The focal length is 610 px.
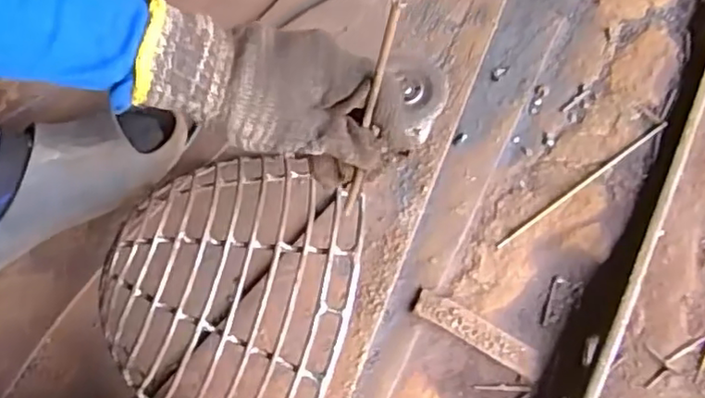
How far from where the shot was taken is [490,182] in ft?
2.03

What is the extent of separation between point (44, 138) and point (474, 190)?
0.41 meters

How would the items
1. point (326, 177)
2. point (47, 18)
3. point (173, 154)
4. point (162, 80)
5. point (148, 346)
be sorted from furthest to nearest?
point (173, 154) → point (148, 346) → point (326, 177) → point (162, 80) → point (47, 18)

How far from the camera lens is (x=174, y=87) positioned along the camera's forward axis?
357mm

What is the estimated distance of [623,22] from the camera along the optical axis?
2.231 ft

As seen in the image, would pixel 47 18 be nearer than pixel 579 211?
Yes

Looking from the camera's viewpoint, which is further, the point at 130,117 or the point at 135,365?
the point at 130,117

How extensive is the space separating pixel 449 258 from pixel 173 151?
278mm

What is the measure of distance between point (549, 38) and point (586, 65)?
0.05 metres

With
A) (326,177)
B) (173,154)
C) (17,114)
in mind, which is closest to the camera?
(326,177)

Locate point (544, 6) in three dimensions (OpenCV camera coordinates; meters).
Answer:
(0.216, -0.216, 0.689)

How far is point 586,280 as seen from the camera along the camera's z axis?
59.2cm

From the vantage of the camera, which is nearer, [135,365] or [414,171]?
[135,365]

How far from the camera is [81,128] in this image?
568 mm

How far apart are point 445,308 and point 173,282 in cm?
24.4

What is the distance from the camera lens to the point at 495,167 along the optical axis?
62.3cm

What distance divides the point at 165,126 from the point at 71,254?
0.500 feet

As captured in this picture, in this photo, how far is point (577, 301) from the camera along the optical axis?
58.9 cm

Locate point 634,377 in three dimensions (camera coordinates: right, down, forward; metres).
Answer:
(0.261, 0.165, 0.571)

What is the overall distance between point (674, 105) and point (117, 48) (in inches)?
21.66

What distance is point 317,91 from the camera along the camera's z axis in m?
0.37

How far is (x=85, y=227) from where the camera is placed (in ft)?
1.99

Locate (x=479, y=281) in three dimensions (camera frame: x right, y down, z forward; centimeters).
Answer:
(12.2, 7.9, 58.7)
